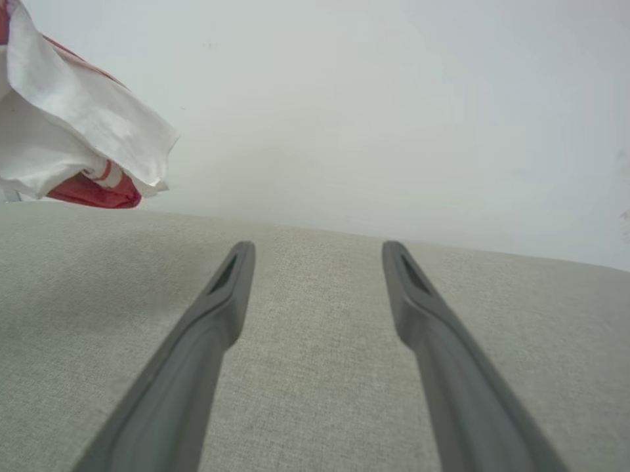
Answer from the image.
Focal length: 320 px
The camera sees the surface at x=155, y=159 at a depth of 23.2 centimetres.
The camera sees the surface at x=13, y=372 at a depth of 22.5 centimetres.
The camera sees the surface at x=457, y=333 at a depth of 7.1 centimetres.
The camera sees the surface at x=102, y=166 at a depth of 20.5 centimetres.
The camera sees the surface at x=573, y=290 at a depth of 33.8 centimetres.
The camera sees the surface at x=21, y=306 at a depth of 28.5 centimetres.
